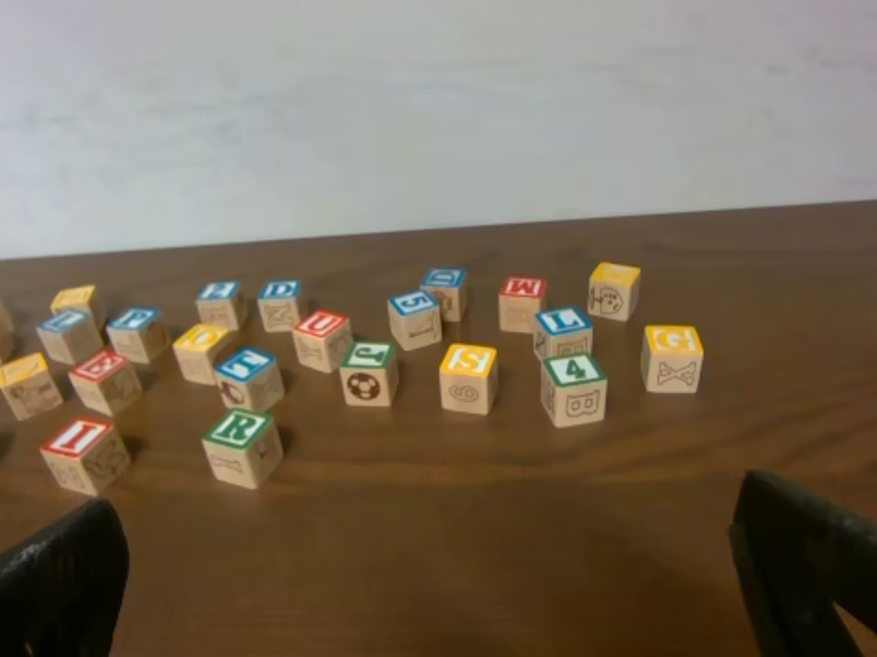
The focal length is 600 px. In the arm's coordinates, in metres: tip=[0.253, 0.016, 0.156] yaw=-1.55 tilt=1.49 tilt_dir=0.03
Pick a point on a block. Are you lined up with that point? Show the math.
Block: pixel (240, 443)
Spot straight below the gripper: below the picture
Offset right in the picture ≈ -0.104 m
Offset up in the picture ≈ 0.181 m
Picture right, in the arm's axes = (cos(yaw), sin(yaw)) = (cos(-1.55), sin(-1.55)) = (0.021, -1.000)
Picture up, in the arm's axes = (-sin(yaw), cos(yaw)) = (1.000, 0.021)
Move = offset right * picture right + offset up * picture up = -0.104 * (0.021, -1.000) + 0.181 * (1.000, 0.021) = (0.179, 0.108) m
Goal = tip + move = (0.253, 0.016) + (0.179, 0.108) = (0.432, 0.124) m
Distance to move = sqrt(0.179^2 + 0.108^2) = 0.209 m
Lined up (within 0.02 m)? 0.209 >= 0.02, so no
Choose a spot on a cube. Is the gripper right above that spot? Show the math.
Cube: pixel (469, 360)
Spot straight below the gripper: below the picture
Offset right in the picture ≈ 0.022 m
Offset up in the picture ≈ 0.240 m
Picture right, in the arm's axes = (cos(yaw), sin(yaw)) = (cos(-1.55), sin(-1.55)) = (0.021, -1.000)
Picture up, in the arm's axes = (-sin(yaw), cos(yaw)) = (1.000, 0.021)
Move = offset right * picture right + offset up * picture up = 0.022 * (0.021, -1.000) + 0.240 * (1.000, 0.021) = (0.240, -0.017) m
Goal = tip + move = (0.253, 0.016) + (0.240, -0.017) = (0.493, -0.001) m
Distance to move = sqrt(0.240^2 + (-0.017)^2) = 0.241 m
Lined up (within 0.02 m)? 0.241 >= 0.02, so no
